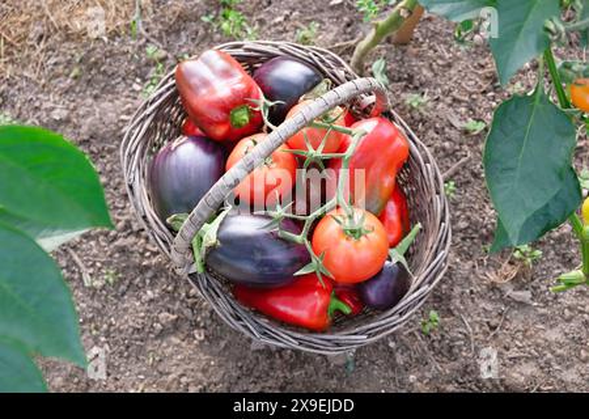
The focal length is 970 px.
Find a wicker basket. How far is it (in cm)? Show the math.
Pixel: (215, 288)
Endpoints: (136, 113), (435, 283)
Size in the image = sqrt((435 - 136)^2 + (283 - 113)^2) = 344 px
Actual size ≈ 35.6 cm
Distance from the camera = focal length * actual size / size in the image = 970 * 35.6 / 344 = 100.4 cm
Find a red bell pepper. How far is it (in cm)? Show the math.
Pixel: (296, 301)
Endpoints: (233, 293), (350, 308)
Size in the image = sqrt((350 - 233)^2 + (308 - 293)^2) = 118 px
Actual size ≈ 12.0 cm
Distance from the camera = focal length * actual size / size in the image = 970 * 12.0 / 118 = 98.6 cm
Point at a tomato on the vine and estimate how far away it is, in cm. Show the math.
Pixel: (351, 245)
Endpoints: (322, 219), (378, 270)
Size in the image = sqrt((378 - 322)^2 + (270 - 219)^2) = 76 px
Actual size ≈ 7.4 cm
Distance from the camera = focal length * actual size / size in the image = 970 * 7.4 / 76 = 94.4 cm
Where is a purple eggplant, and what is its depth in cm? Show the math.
Pixel: (255, 252)
Endpoints: (212, 248), (309, 259)
Size in the image = sqrt((309 - 212)^2 + (259 - 248)^2) = 98 px
Actual size ≈ 9.6 cm
Distance from the camera = focal length * actual size / size in the image = 970 * 9.6 / 98 = 95.0 cm
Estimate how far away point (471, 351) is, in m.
1.126
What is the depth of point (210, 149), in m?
1.015
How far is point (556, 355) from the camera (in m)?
1.121
